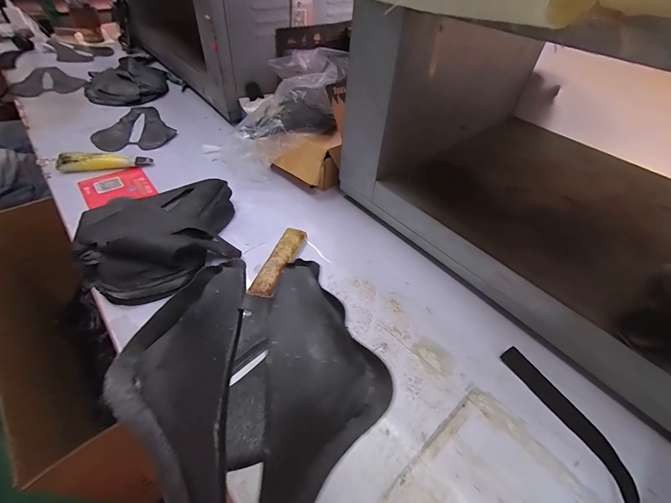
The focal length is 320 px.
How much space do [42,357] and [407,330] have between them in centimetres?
129.2

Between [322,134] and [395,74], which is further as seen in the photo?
[322,134]

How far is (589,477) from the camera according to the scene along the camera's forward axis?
357mm

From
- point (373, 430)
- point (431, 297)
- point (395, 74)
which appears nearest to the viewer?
point (373, 430)

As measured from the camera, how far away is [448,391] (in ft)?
1.359

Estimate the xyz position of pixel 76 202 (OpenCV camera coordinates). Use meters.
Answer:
(-0.593, -0.114, 0.730)

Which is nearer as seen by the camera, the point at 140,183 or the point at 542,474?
the point at 542,474

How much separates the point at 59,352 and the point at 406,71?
1.374m

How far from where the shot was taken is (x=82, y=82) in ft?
3.135

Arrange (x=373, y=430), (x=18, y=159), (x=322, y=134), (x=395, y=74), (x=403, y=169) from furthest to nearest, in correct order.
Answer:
(x=18, y=159) → (x=322, y=134) → (x=403, y=169) → (x=395, y=74) → (x=373, y=430)

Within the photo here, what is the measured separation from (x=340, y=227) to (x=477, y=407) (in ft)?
1.238

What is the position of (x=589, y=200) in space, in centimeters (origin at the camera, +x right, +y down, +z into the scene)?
(49.2, -9.9, 61.6)

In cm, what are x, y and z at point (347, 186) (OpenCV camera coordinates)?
(2.4, -13.1, 64.3)

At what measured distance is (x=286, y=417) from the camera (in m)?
0.183

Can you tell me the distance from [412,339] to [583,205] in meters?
0.438

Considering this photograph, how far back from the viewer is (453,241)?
0.501 meters

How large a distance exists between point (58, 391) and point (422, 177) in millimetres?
1332

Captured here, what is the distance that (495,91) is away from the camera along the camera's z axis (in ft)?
2.286

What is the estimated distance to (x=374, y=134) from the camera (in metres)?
0.528

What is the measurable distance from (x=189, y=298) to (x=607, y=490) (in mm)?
477

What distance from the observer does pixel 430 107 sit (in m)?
0.579

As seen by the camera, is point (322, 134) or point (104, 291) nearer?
point (104, 291)

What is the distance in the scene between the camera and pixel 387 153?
563mm
